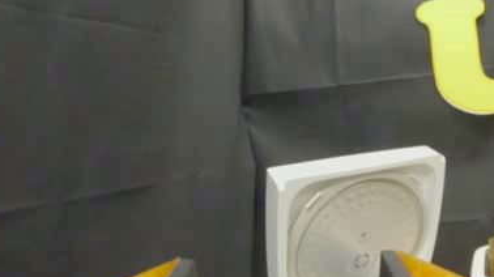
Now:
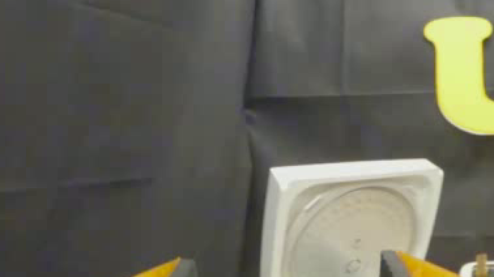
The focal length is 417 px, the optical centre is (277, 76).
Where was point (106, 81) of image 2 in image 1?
[99, 91]
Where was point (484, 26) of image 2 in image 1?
[476, 4]
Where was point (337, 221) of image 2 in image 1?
[341, 216]
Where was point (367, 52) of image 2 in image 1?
[361, 40]
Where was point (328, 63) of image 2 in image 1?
[322, 54]
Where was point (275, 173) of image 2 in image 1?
[271, 173]
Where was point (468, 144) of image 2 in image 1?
[472, 125]
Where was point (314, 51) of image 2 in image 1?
[307, 43]
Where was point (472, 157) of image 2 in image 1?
[477, 138]
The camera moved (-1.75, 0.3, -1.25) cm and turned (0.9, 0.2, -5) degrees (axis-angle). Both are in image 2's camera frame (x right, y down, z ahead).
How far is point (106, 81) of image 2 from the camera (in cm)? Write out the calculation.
Match in image 1: (99, 91)
Lens distortion: too large to triangulate
Depth by eye ≈ 82.3 cm
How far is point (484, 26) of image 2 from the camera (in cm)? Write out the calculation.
Match in image 1: (476, 4)
Lens distortion: too large to triangulate
Depth by eye ≈ 94.3 cm
